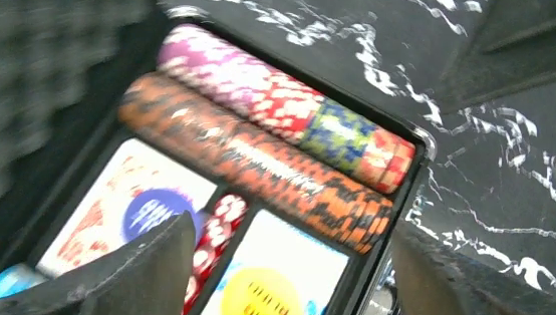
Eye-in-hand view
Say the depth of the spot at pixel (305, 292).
Close to 26.2 centimetres.
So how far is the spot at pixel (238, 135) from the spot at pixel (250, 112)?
Approximately 2.4 centimetres.
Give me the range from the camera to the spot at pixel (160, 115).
About 27.2 centimetres.
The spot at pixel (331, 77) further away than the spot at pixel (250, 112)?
yes
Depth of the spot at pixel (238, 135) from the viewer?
It's about 27.2 centimetres away.
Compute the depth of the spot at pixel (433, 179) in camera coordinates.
32.6 centimetres from the camera.
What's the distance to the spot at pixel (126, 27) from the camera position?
Approximately 29.2 centimetres.
